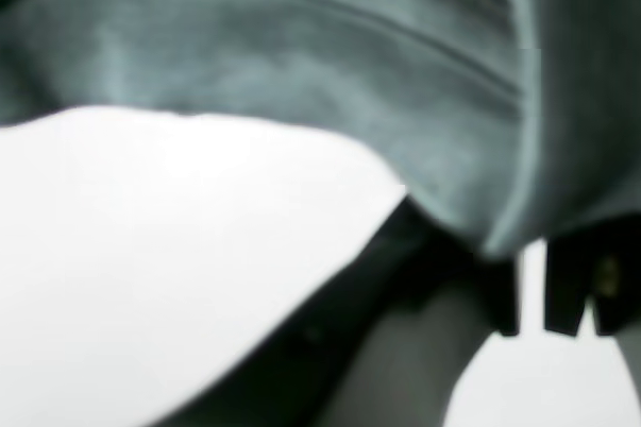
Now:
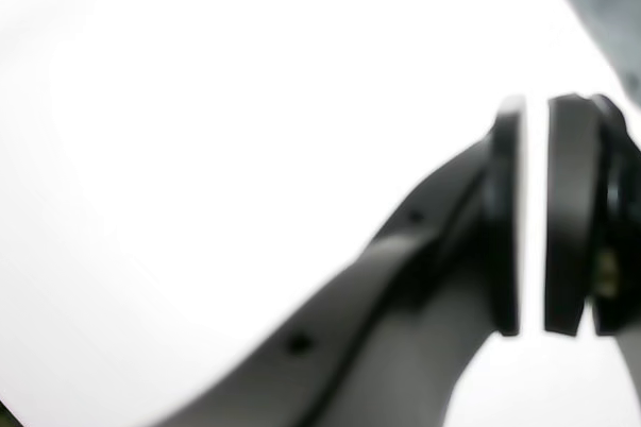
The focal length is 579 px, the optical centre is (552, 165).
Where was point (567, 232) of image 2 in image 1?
moved
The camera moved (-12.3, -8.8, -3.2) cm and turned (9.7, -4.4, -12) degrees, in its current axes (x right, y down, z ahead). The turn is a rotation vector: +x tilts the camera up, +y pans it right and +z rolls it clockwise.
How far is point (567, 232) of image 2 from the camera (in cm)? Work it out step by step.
In image 1: it moved, so can't triangulate
Depth by eye ≈ 9.4 cm
